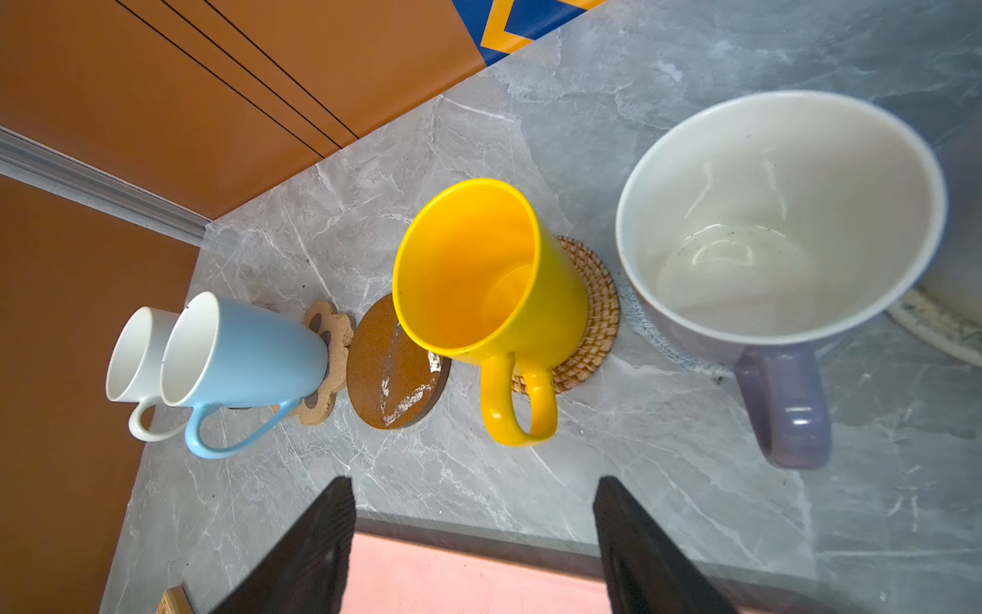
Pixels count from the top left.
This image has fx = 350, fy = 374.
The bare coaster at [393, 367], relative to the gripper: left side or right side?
left
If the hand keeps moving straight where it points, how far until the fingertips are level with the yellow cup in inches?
approximately 6.0 inches
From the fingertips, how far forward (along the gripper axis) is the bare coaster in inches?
approximately 6.7 inches
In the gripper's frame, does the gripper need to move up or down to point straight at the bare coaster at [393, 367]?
down
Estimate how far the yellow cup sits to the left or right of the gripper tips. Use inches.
right by 0.1 inches
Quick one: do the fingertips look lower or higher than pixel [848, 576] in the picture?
higher
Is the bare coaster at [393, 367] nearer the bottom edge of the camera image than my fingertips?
no
